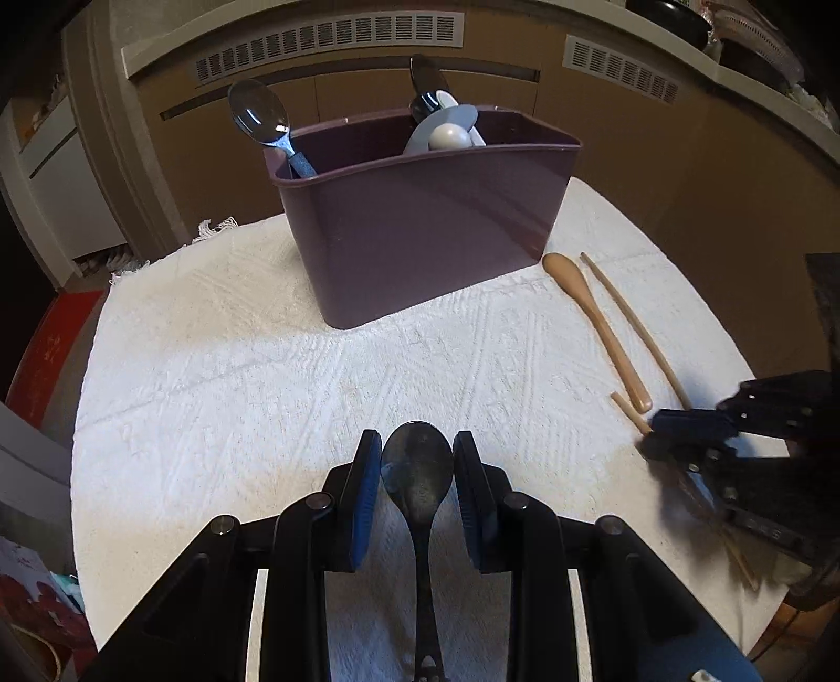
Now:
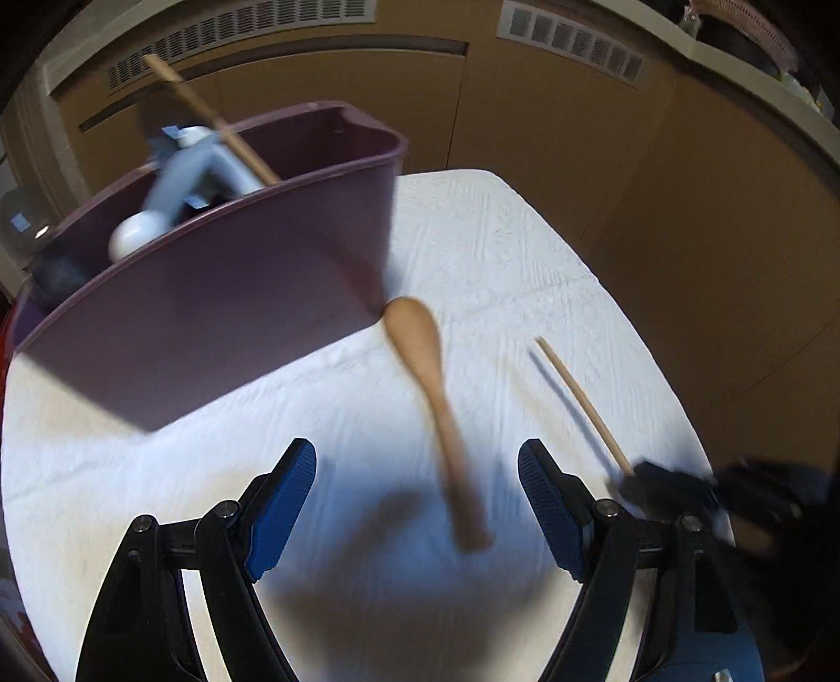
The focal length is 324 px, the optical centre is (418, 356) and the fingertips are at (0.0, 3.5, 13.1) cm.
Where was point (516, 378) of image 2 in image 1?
[630, 308]
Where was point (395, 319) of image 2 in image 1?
[553, 263]
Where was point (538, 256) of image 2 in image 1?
[627, 236]
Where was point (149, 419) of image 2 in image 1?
[356, 314]
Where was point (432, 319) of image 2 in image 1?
[576, 265]
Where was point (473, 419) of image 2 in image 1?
[616, 328]
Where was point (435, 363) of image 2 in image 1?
[586, 289]
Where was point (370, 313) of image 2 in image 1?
[533, 258]
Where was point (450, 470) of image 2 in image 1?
[613, 356]
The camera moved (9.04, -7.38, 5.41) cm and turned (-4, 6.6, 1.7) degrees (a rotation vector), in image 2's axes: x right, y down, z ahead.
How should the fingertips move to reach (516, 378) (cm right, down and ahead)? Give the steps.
In image 1: (630, 308)
Lens distortion: too large to triangulate
Estimated depth ≈ 17.9 cm
Right of the camera ≈ 5.6 cm
Down from the camera ≈ 1.2 cm
From the fingertips = (right, down, depth) - fingertips = (5.6, 1.2, 17.9) - (0.0, 3.5, 13.1) = (5.6, -2.3, 4.8) cm
Between the fingers? no
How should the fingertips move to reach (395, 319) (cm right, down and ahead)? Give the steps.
In image 1: (553, 263)
Lens distortion: too large to triangulate
Estimated depth ≈ 18.2 cm
Right of the camera = (x - centre x) * depth / focal length = (395 - 418) * 18.2 / 324 = -1.3 cm
Down from the camera = (y - centre y) * depth / focal length = (319 - 356) * 18.2 / 324 = -2.1 cm
From the fingertips = (right, down, depth) - fingertips = (-1.3, -2.1, 18.2) - (0.0, 3.5, 13.1) = (-1.3, -5.6, 5.1) cm
Between the fingers? no
